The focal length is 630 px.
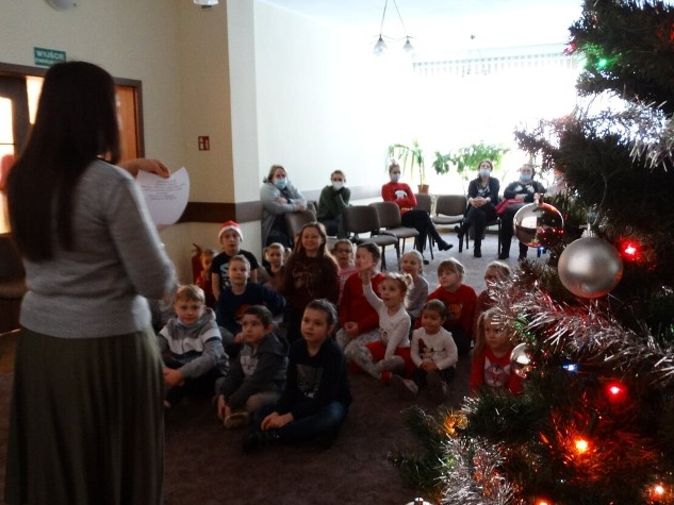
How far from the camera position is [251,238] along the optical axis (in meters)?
6.16

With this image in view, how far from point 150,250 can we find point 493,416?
817mm

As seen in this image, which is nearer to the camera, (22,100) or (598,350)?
(598,350)

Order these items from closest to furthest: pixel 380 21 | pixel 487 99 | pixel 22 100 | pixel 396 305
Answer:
pixel 396 305 → pixel 22 100 → pixel 380 21 → pixel 487 99

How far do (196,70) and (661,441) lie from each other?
17.7 ft

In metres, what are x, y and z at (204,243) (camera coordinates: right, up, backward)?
(-1.25, 0.08, -6.03)

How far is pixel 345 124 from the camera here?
336 inches

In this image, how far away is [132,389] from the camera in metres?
1.44

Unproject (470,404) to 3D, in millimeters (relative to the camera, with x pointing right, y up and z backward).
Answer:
(311, -355, -1473)

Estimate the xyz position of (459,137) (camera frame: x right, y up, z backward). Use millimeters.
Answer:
(1960, 1840, -10105)

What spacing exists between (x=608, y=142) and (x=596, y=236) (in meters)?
0.22

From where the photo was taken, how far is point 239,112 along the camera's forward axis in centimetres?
578

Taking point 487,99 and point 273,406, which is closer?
point 273,406

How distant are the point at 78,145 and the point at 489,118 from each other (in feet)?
29.8

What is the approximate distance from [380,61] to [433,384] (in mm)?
7080

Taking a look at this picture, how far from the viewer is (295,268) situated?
4.12 m

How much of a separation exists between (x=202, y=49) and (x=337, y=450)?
416cm

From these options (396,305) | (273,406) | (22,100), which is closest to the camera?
(273,406)

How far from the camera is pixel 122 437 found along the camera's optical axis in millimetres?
1460

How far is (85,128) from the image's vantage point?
52.4 inches

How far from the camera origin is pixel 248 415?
119 inches

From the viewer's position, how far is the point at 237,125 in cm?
579

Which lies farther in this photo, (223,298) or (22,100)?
(22,100)
